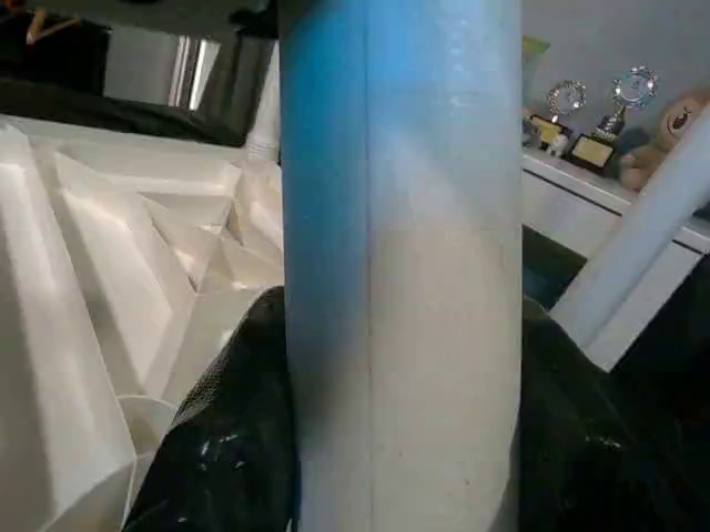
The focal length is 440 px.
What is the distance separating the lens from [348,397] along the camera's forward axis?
71mm

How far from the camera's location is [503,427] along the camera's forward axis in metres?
0.07

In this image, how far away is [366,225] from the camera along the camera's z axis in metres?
0.07

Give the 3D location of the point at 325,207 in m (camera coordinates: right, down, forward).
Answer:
(-0.005, -0.010, 0.071)

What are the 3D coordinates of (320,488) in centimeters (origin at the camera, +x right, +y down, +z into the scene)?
(-0.6, 3.7, 7.5)

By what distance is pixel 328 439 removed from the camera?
0.240ft

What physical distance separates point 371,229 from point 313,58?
0.03 m

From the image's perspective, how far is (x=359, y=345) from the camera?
0.07 m

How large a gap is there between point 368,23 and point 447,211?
0.03 m

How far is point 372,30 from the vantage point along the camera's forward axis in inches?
2.58

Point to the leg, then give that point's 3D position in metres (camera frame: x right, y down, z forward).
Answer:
(399, 276), at (0.007, 0.001, 0.067)

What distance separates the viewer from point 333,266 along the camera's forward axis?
7.0cm

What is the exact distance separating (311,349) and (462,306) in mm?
26

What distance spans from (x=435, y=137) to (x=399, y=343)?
0.104 feet

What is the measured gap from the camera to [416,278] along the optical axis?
0.07m
